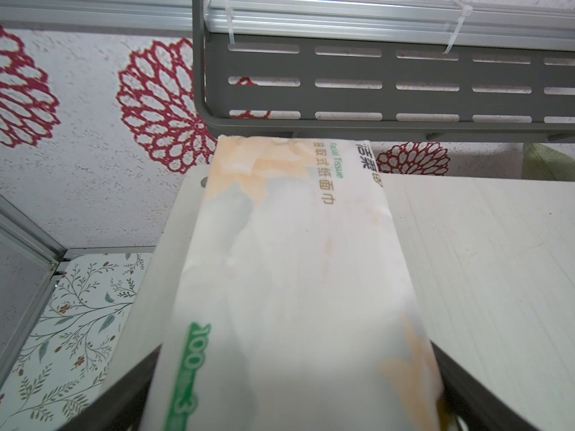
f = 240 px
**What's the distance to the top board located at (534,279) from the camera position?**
147 mm

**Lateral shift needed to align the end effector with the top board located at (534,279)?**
right by 142 mm

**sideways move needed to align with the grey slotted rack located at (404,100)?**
right by 105 mm

